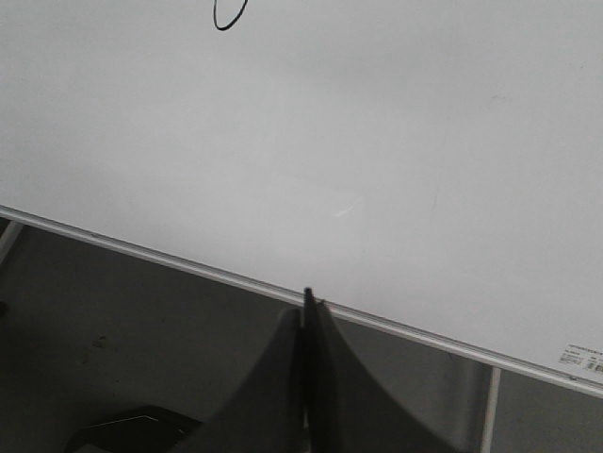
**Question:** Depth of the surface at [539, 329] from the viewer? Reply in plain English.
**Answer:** The image puts the surface at [539, 329] at a depth of 41.9 cm.

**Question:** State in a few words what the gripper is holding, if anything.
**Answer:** Nothing that can be seen.

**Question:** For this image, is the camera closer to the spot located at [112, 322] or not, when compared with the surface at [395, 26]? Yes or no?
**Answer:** no

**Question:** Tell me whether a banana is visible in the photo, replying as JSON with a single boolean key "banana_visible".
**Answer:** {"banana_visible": false}

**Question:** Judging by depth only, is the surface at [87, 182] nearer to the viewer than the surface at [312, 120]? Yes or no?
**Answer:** no

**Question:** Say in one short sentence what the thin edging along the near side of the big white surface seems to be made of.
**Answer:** The edging seems to be made of metal.

